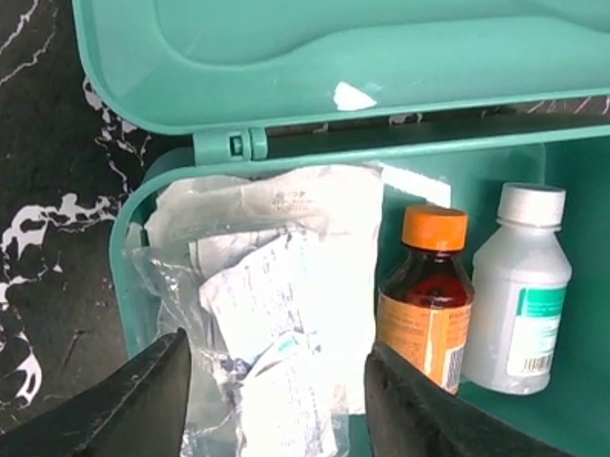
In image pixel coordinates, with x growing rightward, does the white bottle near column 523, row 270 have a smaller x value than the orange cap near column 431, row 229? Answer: no
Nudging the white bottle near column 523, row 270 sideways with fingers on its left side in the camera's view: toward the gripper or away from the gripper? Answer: away from the gripper
